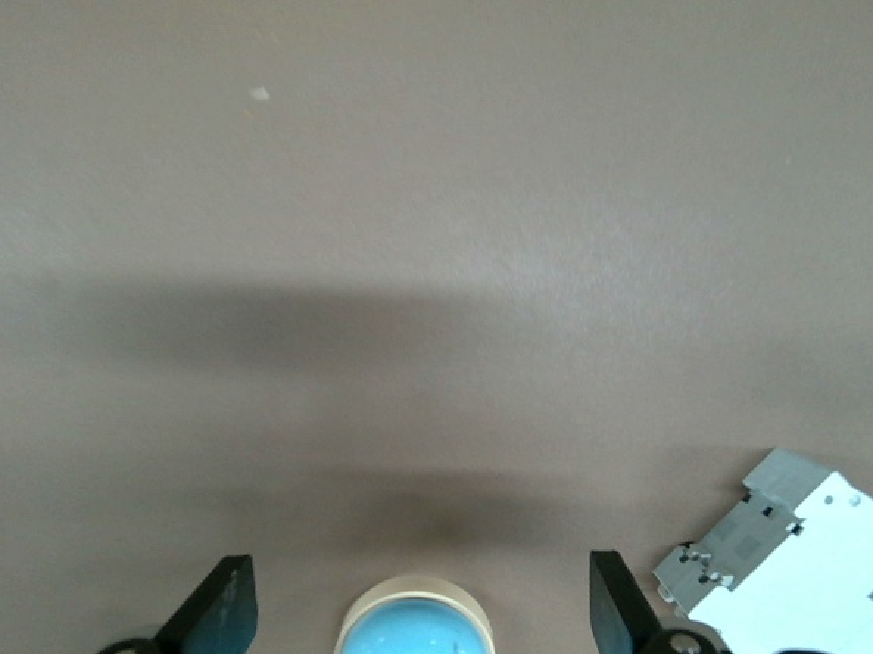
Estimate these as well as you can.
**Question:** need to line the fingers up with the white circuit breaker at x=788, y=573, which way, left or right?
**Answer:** right

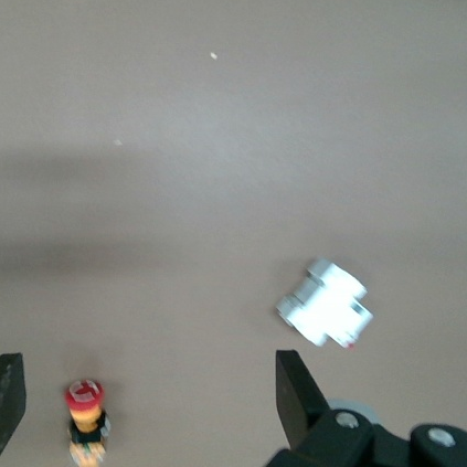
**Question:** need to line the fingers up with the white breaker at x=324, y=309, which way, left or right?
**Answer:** right

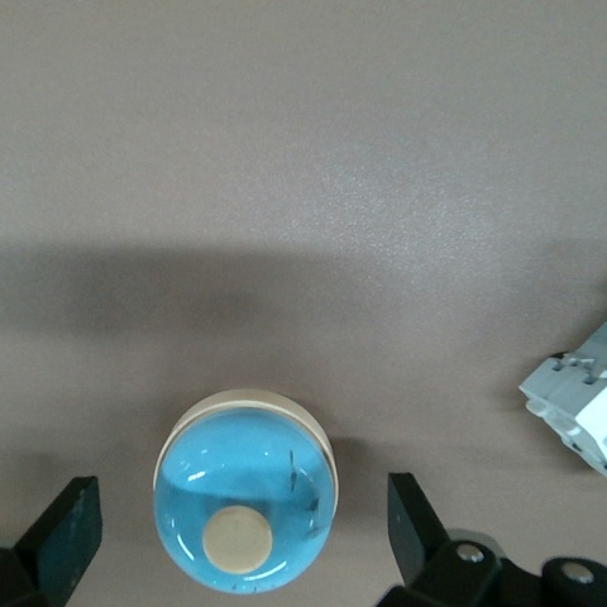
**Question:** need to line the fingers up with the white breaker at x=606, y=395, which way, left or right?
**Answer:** right

